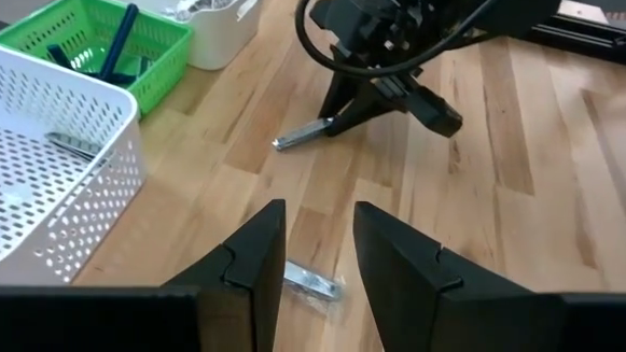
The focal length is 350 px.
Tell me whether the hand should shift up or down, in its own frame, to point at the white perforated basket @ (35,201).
down
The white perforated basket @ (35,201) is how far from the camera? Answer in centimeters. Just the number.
28.2
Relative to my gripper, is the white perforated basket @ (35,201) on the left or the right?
left
